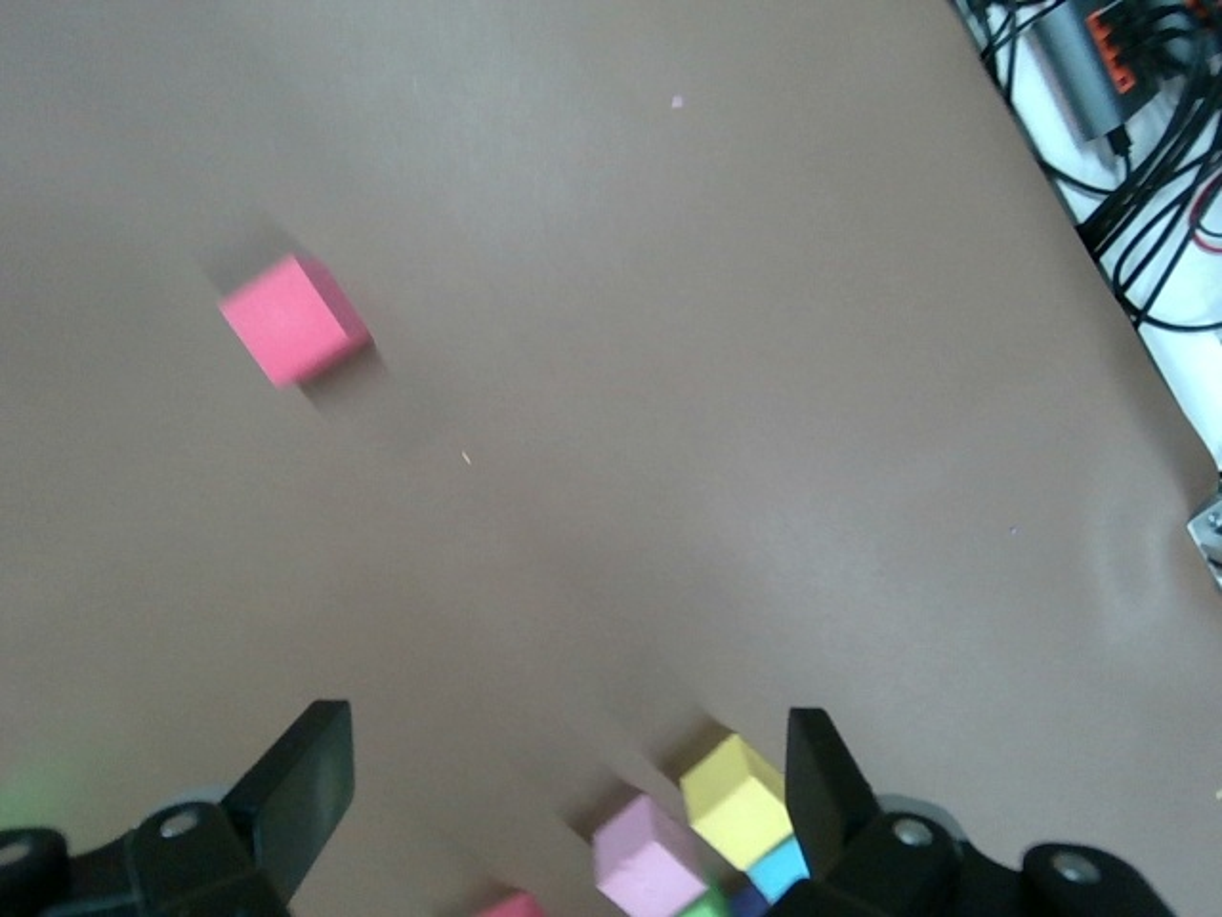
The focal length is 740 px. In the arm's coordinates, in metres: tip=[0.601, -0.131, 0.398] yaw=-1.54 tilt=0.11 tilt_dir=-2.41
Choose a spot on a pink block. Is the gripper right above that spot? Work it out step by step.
Pink block: at (294, 319)
Where the gripper would land: (564, 457)
Gap right in the image ≈ -0.168 m
Gap up in the image ≈ 0.104 m
Image right, in the arm's axes = (cos(yaw), sin(yaw)) = (cos(-1.54), sin(-1.54)) = (0.031, -1.000)
Image up, in the arm's axes = (-sin(yaw), cos(yaw)) = (1.000, 0.031)
Move = gap right × image right + gap up × image up = -0.168 × (0.031, -1.000) + 0.104 × (1.000, 0.031) = (0.099, 0.171) m
New position = tip + move = (0.601, -0.131) + (0.099, 0.171) = (0.700, 0.040) m
Length of the move = √(0.099² + 0.171²) = 0.198 m
Lined up (within 0.02 m)? 0.198 ≥ 0.02, so no
